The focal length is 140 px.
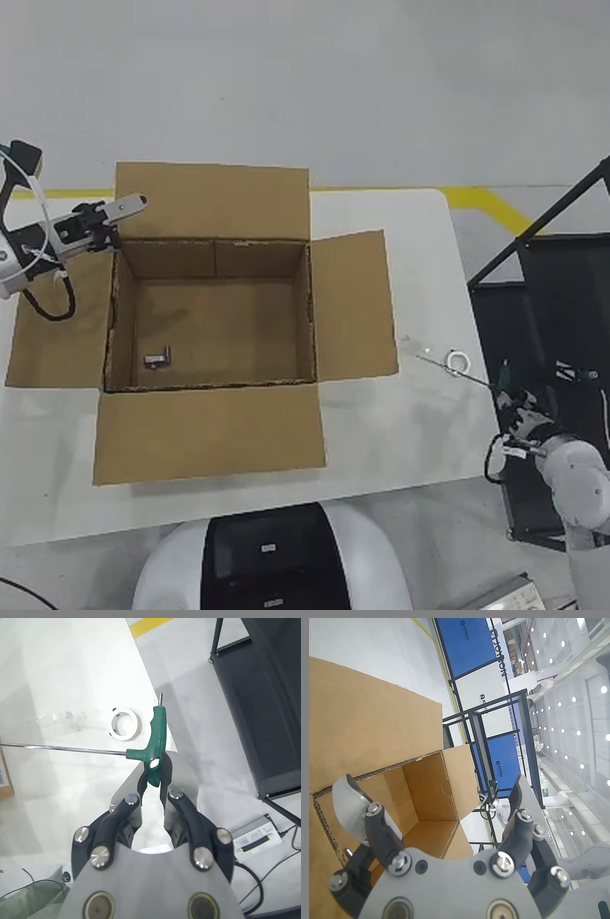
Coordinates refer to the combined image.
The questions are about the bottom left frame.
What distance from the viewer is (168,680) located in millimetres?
738

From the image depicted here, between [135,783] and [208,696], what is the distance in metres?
0.789

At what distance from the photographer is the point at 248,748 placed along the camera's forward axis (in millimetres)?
640

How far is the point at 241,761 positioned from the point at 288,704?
439mm

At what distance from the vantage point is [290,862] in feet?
2.165

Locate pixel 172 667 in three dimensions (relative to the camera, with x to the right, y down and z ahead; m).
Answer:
(0.121, -0.573, 0.725)

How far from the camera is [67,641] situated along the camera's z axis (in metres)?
0.222

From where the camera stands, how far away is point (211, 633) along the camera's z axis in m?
0.658

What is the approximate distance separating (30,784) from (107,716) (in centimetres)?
23.1

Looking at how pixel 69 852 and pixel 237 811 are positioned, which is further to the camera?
pixel 237 811

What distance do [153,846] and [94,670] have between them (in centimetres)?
31.8

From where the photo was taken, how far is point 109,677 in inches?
8.48

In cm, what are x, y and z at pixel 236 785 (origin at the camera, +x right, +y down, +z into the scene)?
(46.0, 9.3, 70.9)

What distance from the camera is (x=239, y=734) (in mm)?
662

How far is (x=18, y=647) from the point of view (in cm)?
24.8

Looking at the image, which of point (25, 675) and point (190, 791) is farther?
point (25, 675)

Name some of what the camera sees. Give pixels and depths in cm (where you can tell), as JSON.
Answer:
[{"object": "T-handle hex key", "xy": [156, 740], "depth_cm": 12.4}, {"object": "white ring", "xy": [123, 724]}]

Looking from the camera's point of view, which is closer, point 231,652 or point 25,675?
point 25,675
